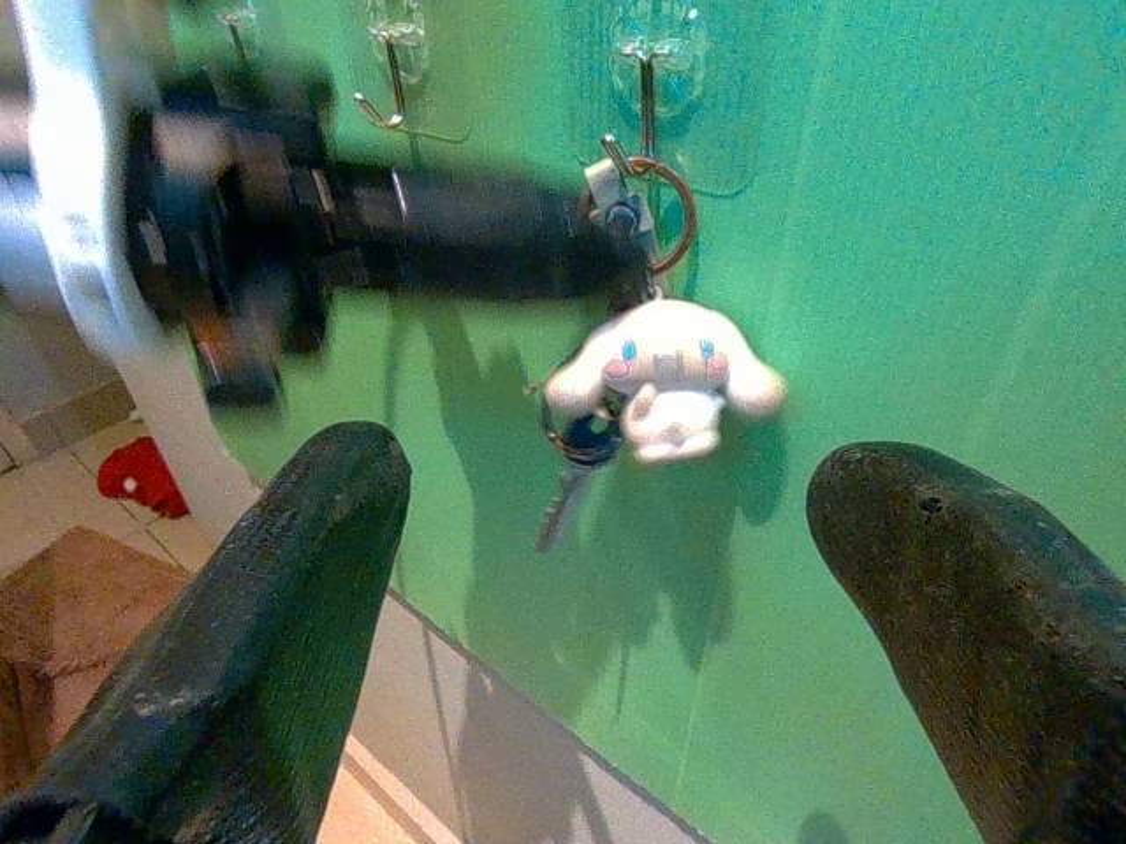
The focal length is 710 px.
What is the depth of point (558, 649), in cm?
28.8
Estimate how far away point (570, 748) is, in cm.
33.2
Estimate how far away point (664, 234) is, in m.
0.162
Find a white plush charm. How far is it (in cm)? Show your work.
Location: (674, 356)
Edges: (605, 324), (715, 448)
Size in pixels = √((715 - 605)² + (448 - 324)²) = 166 px
True size ≈ 3.5 cm
Depth = focal length × true size / size in pixels = 710 × 3.5 / 166 = 15.0 cm
